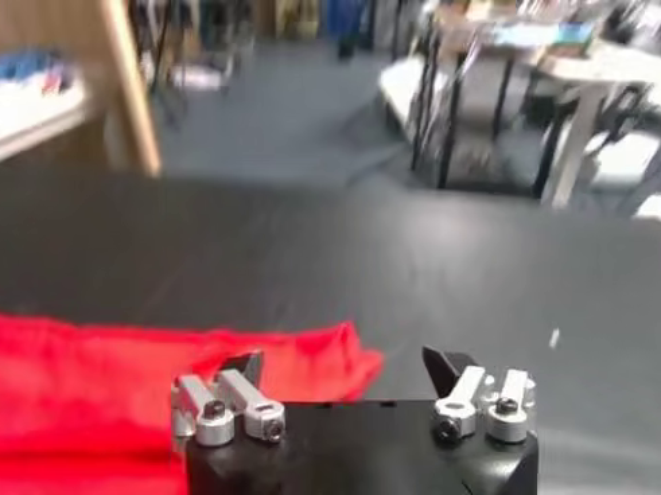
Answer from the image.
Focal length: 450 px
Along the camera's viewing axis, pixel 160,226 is 54.5 centimetres out.
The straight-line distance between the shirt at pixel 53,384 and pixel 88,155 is 110.0 centimetres.
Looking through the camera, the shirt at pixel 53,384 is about 31.6 centimetres away.
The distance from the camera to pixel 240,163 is 292.9 centimetres.
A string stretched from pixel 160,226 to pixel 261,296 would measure 19.7 centimetres.
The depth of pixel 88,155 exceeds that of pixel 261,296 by 80.6 centimetres.
